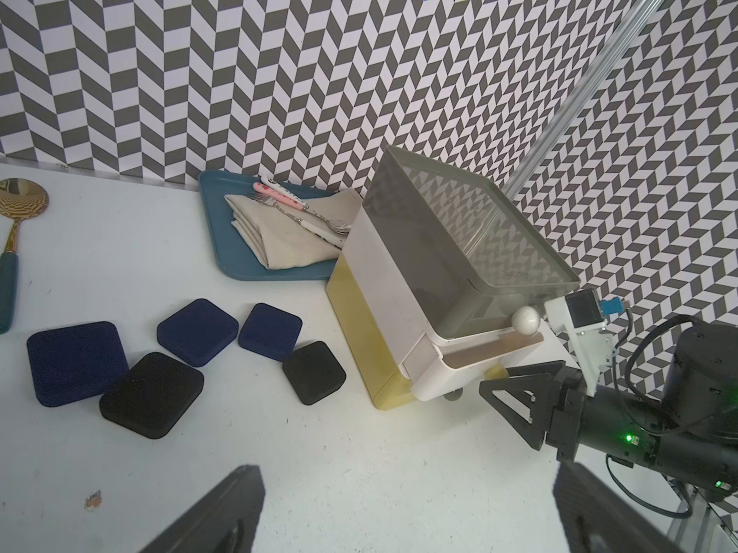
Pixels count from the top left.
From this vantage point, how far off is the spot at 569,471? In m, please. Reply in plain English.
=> The spot at 569,471 sits about 0.080 metres away.
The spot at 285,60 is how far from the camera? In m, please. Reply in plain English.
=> Approximately 0.441 metres.
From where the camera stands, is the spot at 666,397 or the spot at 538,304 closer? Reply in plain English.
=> Closer: the spot at 666,397
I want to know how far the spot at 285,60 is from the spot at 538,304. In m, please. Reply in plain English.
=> Roughly 0.435 metres in a straight line.
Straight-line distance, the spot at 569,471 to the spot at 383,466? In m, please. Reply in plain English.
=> Best guess: 0.298 metres.
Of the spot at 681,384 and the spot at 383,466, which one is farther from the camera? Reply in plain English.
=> the spot at 383,466
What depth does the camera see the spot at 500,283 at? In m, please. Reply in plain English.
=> Somewhere near 0.274 metres.
